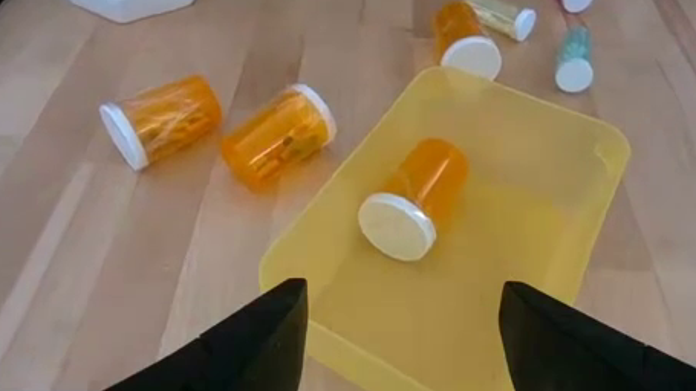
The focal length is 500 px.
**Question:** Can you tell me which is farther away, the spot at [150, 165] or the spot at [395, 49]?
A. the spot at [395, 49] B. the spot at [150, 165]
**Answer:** A

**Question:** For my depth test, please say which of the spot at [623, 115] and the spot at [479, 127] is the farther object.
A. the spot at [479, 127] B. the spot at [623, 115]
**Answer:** B

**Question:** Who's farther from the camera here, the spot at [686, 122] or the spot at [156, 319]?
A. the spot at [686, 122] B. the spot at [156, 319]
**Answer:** A

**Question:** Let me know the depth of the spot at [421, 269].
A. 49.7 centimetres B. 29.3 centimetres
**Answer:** B

